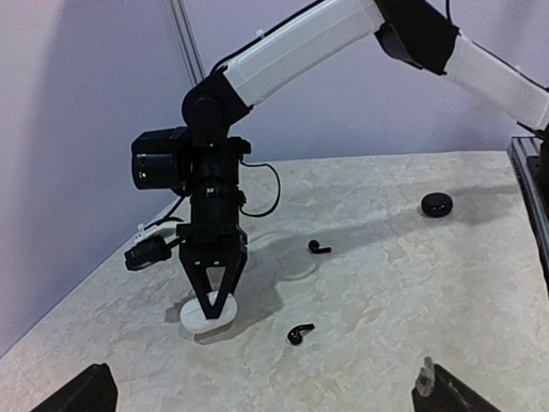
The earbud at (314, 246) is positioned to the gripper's right.
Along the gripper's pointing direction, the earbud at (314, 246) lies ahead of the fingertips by thirty-seven centimetres.
